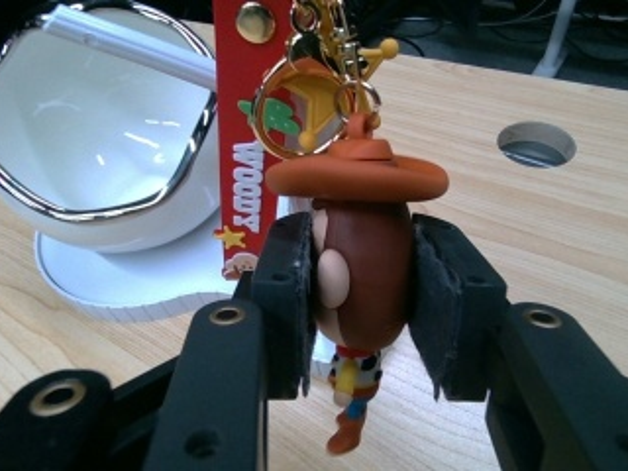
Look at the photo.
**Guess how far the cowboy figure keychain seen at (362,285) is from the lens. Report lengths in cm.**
approx. 8.8 cm

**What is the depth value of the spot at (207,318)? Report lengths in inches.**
approx. 2.7 in

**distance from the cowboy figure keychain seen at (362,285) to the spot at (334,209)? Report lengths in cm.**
approx. 1.7 cm

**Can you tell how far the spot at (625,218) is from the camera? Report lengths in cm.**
approx. 23.9 cm

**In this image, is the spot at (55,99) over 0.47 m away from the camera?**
no

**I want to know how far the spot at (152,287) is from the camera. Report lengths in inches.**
approx. 9.3 in

